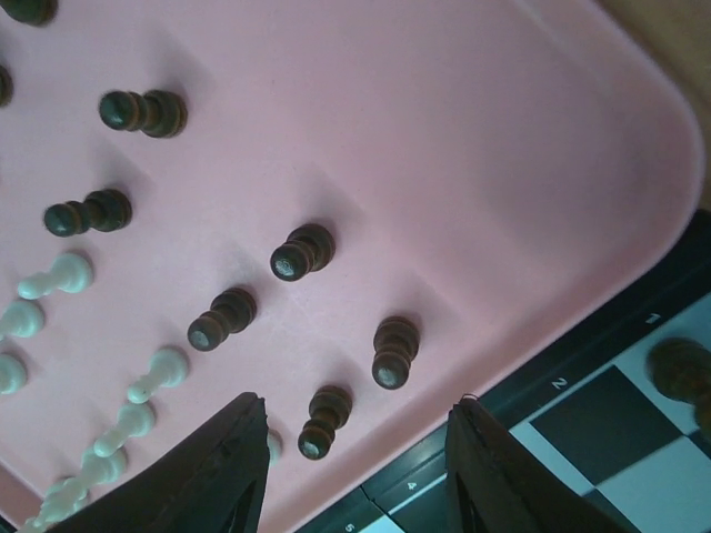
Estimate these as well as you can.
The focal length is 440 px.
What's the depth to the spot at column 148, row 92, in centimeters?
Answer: 13.8
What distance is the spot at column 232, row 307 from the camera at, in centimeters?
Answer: 15.1
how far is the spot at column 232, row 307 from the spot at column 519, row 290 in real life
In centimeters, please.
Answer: 9.6
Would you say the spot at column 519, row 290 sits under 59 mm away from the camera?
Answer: No
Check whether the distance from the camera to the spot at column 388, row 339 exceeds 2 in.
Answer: Yes
